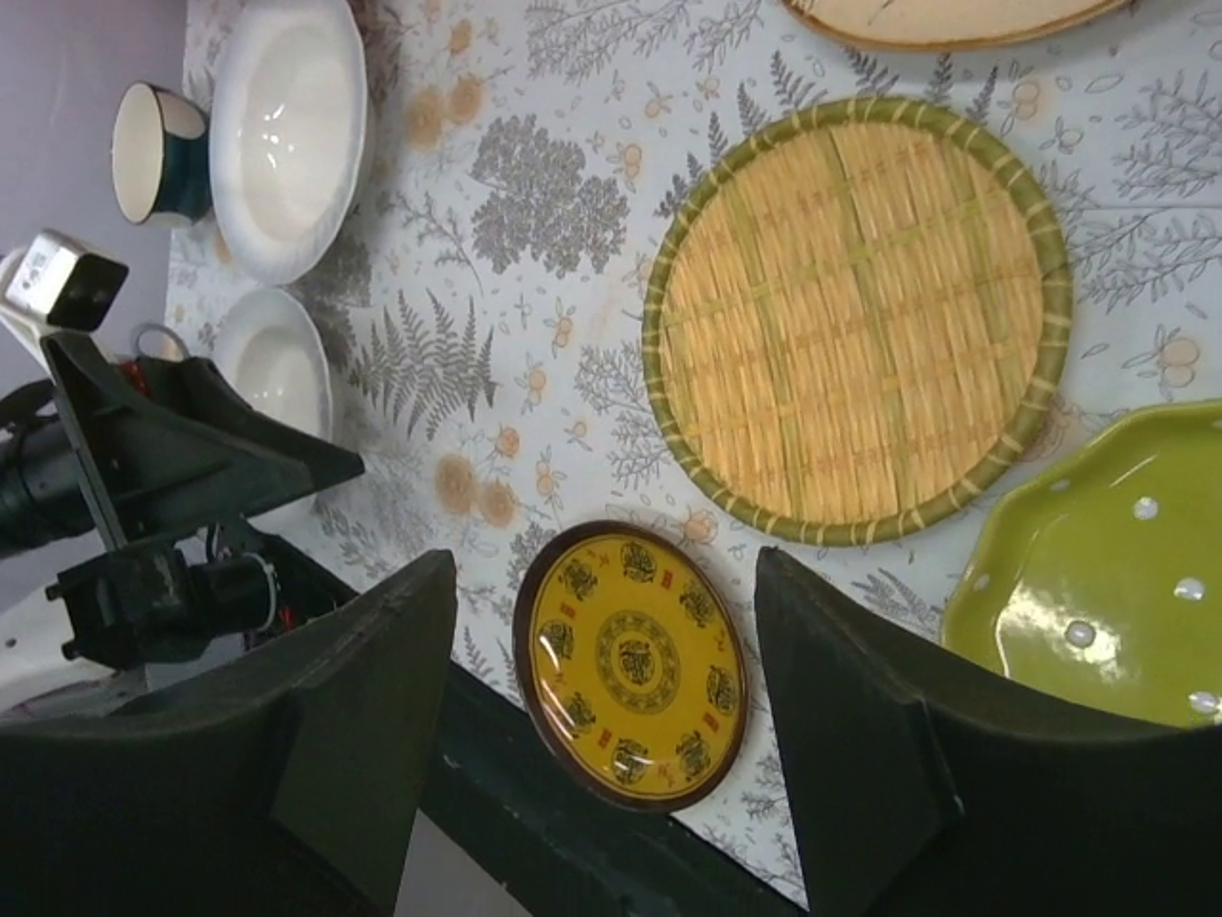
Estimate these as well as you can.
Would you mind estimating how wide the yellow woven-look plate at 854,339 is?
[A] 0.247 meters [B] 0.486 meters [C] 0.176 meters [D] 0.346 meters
C
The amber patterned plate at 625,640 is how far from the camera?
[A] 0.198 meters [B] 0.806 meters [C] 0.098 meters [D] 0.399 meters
D
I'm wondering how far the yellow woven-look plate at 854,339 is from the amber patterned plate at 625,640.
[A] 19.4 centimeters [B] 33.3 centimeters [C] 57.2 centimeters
A
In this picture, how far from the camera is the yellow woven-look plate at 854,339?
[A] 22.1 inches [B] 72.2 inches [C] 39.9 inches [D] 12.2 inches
D
